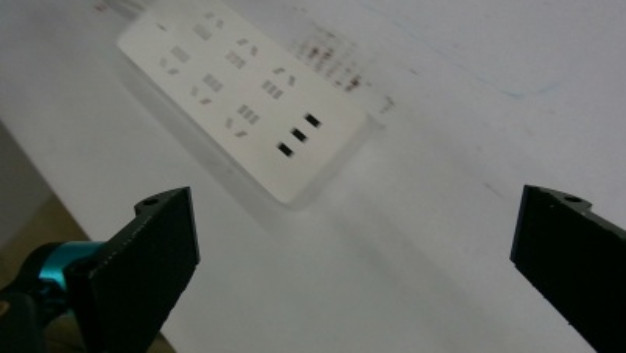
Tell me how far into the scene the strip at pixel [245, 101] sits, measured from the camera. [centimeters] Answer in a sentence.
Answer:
It's 25.0 centimetres away.
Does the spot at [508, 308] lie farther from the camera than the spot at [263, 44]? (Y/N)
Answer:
N
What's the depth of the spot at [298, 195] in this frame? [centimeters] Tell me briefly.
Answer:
Roughly 22.9 centimetres from the viewpoint.
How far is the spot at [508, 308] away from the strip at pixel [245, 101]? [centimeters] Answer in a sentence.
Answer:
I get 22.5 centimetres.
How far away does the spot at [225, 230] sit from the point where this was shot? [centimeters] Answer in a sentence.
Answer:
I'd say 25.8 centimetres.
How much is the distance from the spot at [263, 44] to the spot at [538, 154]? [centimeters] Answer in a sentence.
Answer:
I get 21.3 centimetres.
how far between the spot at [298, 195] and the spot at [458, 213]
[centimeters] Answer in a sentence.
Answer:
I get 11.0 centimetres.
